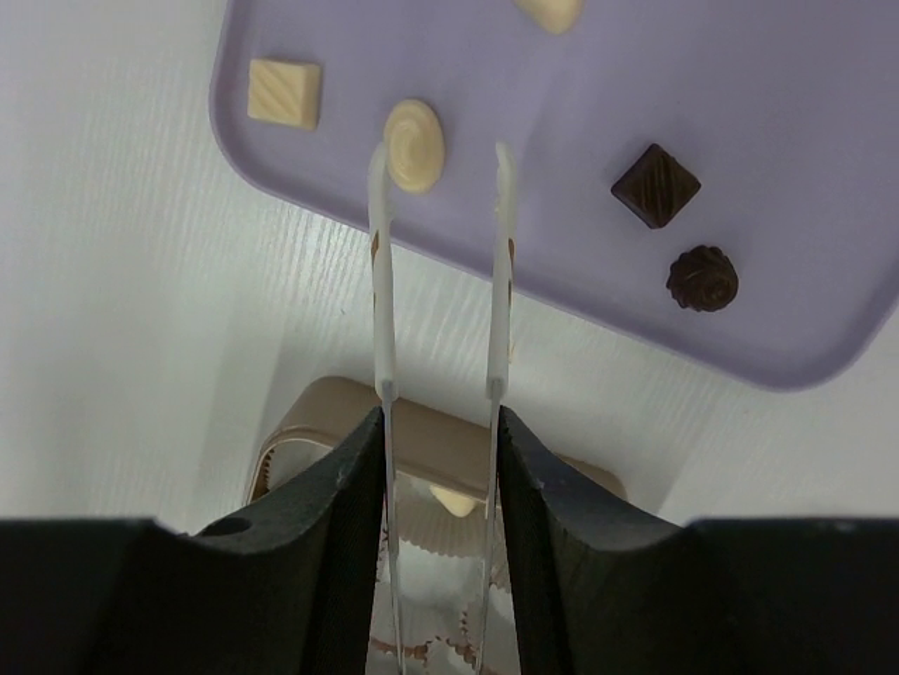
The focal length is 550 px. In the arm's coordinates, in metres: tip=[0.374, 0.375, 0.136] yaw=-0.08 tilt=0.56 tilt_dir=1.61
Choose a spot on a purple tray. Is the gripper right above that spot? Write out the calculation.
Purple tray: at (787, 127)
Where the gripper would land: (461, 305)
Offset right in the picture ≈ 0.136 m
Offset up in the picture ≈ 0.079 m
Picture right, in the arm's axes = (cos(yaw), sin(yaw)) = (cos(-0.08), sin(-0.08)) = (0.997, -0.080)
Picture up, in the arm's axes = (-sin(yaw), cos(yaw)) = (0.080, 0.997)
Move = offset right × picture right + offset up × picture up = 0.136 × (0.997, -0.080) + 0.079 × (0.080, 0.997) = (0.142, 0.068) m
Goal = tip + move = (0.374, 0.375) + (0.142, 0.068) = (0.516, 0.443) m
Distance to move = √(0.142² + 0.068²) = 0.157 m
Lined up (within 0.02 m)? 0.157 ≥ 0.02, so no
